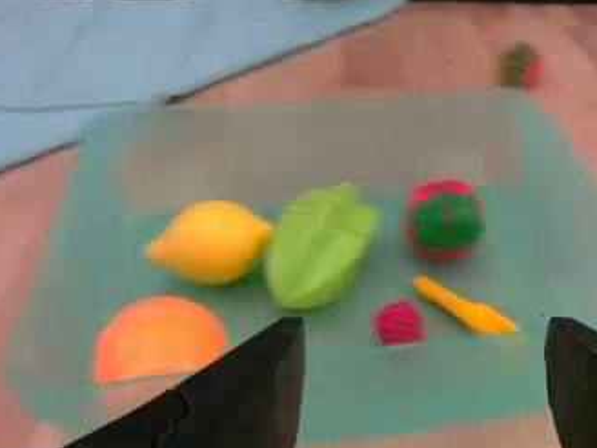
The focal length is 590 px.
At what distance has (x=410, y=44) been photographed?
558 millimetres

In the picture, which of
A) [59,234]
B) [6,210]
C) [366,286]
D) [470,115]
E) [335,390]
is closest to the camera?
[335,390]

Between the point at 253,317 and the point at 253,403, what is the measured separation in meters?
0.228

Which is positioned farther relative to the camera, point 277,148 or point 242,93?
point 242,93

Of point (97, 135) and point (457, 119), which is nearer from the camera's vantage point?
point (97, 135)

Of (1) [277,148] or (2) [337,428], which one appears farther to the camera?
(1) [277,148]

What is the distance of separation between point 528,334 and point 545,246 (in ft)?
0.466

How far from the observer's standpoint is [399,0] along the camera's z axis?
0.621 m

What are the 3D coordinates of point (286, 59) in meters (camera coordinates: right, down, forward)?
(-0.009, -0.148, 0.540)

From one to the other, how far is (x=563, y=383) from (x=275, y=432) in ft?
0.153

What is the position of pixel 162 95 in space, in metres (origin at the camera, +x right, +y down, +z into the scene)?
(-0.104, -0.100, 0.479)

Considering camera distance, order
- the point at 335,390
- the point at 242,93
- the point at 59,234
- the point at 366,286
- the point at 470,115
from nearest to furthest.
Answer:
the point at 335,390 → the point at 59,234 → the point at 366,286 → the point at 470,115 → the point at 242,93

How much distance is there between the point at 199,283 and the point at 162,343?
8.5 centimetres

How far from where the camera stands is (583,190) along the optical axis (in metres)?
0.286

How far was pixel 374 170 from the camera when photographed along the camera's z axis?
14.69 inches

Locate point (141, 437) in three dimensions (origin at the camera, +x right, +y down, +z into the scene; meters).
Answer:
(-0.017, 0.023, 0.065)

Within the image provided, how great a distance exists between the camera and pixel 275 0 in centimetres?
63.4

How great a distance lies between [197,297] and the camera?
316 mm

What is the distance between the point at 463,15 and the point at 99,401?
0.552 meters

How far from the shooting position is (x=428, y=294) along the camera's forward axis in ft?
0.986

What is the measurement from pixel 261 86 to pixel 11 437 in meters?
0.328

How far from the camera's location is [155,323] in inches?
9.29

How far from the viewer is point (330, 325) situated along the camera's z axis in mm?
295
